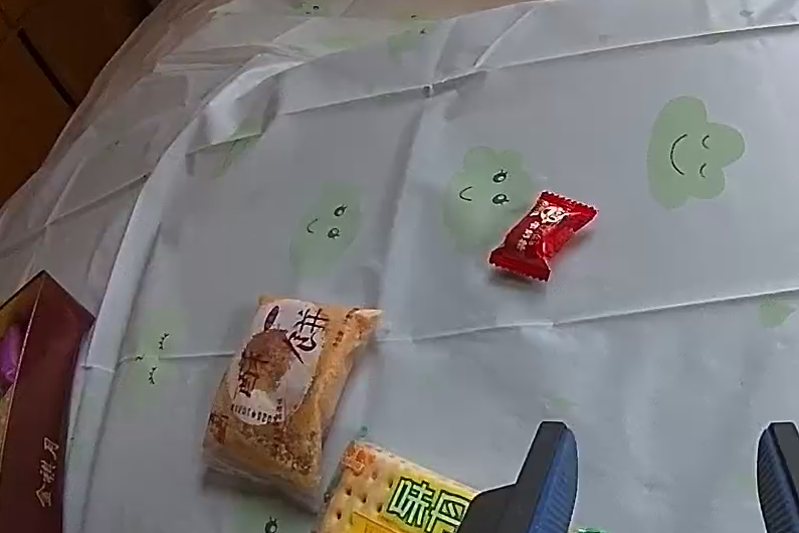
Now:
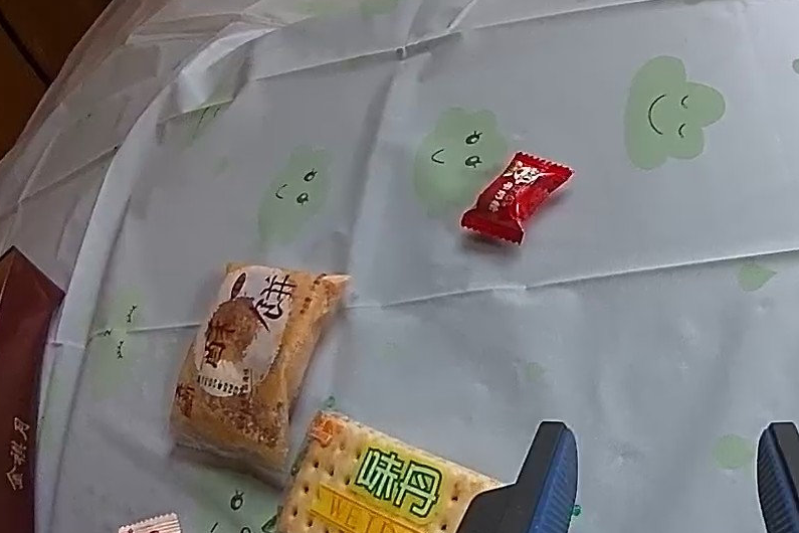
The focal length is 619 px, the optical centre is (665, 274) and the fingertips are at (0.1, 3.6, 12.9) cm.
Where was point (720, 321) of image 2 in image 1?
[741, 357]
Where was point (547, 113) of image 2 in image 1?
[572, 152]
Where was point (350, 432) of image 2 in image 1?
[382, 462]
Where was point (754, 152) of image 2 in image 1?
[773, 190]
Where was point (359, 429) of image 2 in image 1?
[391, 459]
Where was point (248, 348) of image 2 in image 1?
[282, 378]
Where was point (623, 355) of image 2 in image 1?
[648, 390]
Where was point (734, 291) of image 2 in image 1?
[754, 327]
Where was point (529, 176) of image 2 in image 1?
[555, 216]
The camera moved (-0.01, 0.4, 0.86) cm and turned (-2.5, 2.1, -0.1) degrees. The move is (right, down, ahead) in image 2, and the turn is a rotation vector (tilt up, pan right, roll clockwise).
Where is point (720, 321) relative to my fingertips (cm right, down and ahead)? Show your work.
Match in image 1: (741, 357)
Lens distortion: small
Corrected for the turn = (741, 357) rotated by (2.5, -2.1, 0.1) degrees = (718, 329)
Parallax in y = 329 − 321 = 8 px, too small to triangulate
Estimated depth ≈ 21.5 cm
Right of the camera = (x − centre x) × depth / focal length = (720 − 665) × 21.5 / 619 = 1.9 cm
Down from the camera = (y − centre y) × depth / focal length = (321 − 274) × 21.5 / 619 = 1.6 cm
From the fingertips = (right, down, depth) − fingertips = (1.9, 1.6, 21.5) − (0.1, 3.6, 12.9) = (1.8, -2.0, 8.6) cm
Between the fingers? no
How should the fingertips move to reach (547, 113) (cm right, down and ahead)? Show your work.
Match in image 1: (572, 152)
Lens distortion: too large to triangulate
Estimated depth ≈ 27.9 cm
Right of the camera ≈ -5.5 cm
Down from the camera ≈ -7.5 cm
From the fingertips = (right, down, depth) − fingertips = (-5.5, -7.5, 27.9) − (0.1, 3.6, 12.9) = (-5.6, -11.1, 15.0) cm
Between the fingers? no
